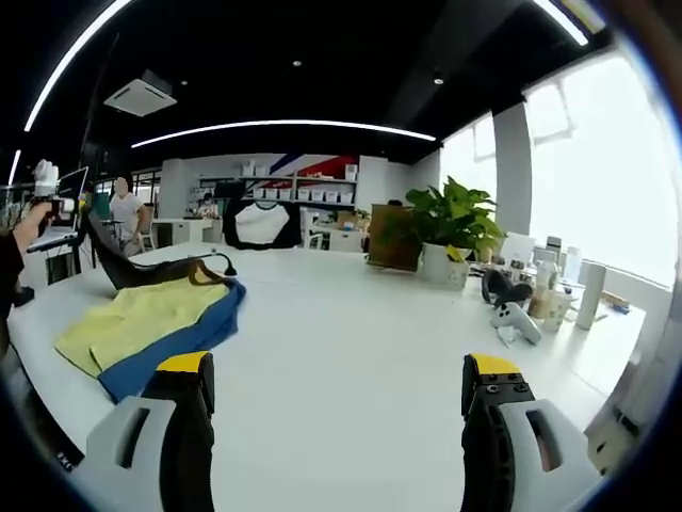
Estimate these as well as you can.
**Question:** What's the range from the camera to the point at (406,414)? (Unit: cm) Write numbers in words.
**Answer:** Eighteen centimetres.

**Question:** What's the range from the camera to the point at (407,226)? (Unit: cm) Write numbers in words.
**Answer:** Eighty-two centimetres.

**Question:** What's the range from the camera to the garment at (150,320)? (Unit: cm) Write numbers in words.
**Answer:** Twenty-seven centimetres.

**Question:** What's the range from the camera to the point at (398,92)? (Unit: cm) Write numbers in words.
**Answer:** Two hundred forty-five centimetres.

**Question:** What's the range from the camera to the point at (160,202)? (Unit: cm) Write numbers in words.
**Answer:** Five hundred three centimetres.

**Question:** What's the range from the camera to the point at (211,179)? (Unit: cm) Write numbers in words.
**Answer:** Five hundred fourteen centimetres.

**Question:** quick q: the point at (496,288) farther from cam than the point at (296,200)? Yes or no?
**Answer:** No.

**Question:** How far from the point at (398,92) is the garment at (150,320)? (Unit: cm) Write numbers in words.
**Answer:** Three hundred forty-three centimetres.

